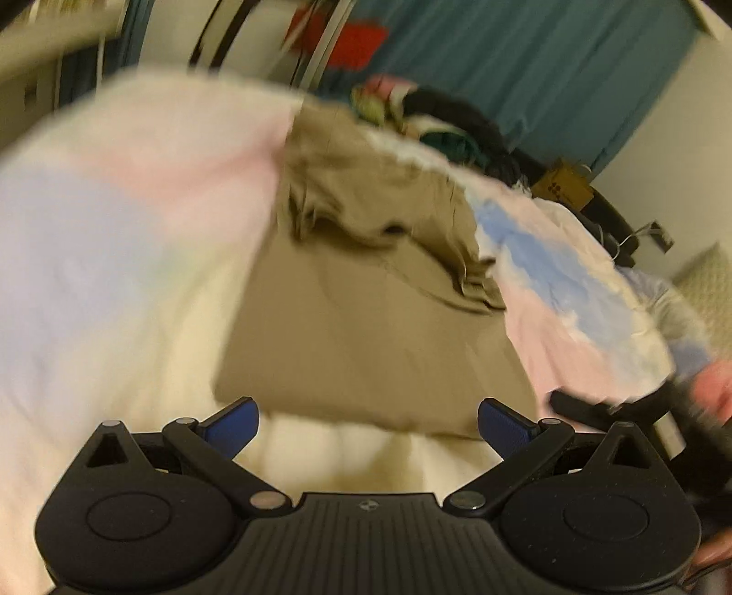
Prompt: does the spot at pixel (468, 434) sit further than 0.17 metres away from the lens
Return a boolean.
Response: true

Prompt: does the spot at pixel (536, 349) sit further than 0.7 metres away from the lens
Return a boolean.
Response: false

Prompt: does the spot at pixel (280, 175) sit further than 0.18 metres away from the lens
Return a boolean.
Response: true

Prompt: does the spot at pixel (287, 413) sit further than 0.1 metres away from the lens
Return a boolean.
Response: true

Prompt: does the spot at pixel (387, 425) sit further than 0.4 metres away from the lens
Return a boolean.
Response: false

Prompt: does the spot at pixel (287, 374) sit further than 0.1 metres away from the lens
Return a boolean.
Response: true

